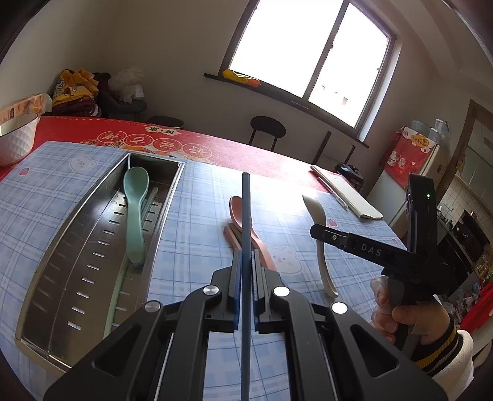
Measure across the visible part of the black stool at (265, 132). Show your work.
Physical size ≈ 20.6 cm
Endpoints: (252, 129), (282, 137)
Size in the image = sqrt((282 - 252)^2 + (137 - 129)^2) = 31 px
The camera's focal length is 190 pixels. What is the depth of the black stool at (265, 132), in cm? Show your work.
Distance from the camera = focal length * physical size / size in the image = 190 * 20.6 / 31 = 126.3 cm
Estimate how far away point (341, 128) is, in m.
1.37
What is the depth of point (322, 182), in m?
0.54
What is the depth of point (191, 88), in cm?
99.3
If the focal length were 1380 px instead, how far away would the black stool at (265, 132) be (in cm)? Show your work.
Distance from the camera = focal length * physical size / size in the image = 1380 * 20.6 / 31 = 917.0 cm
